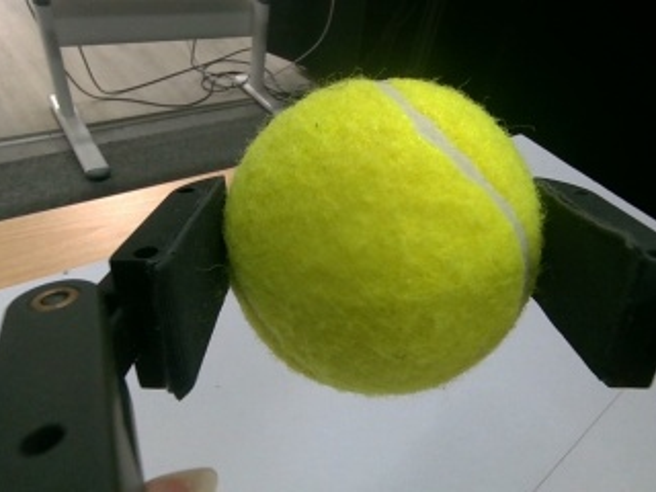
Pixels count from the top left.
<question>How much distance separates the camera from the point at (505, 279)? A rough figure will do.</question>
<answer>about 3 in</answer>
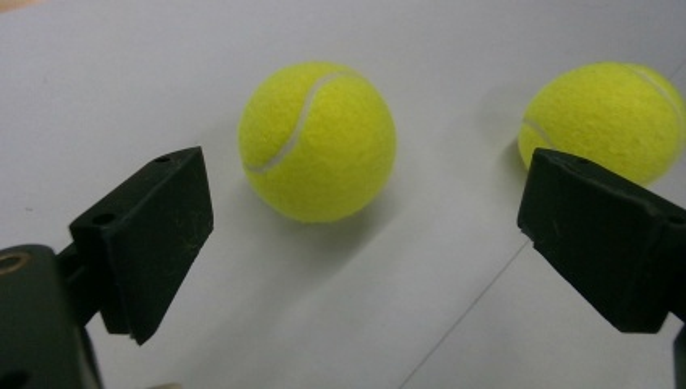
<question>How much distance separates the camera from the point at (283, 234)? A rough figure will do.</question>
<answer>about 6 in</answer>
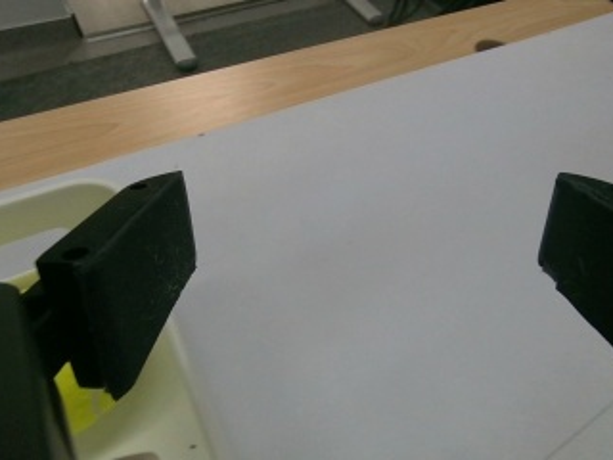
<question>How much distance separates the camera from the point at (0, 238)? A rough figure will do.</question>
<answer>about 7 in</answer>
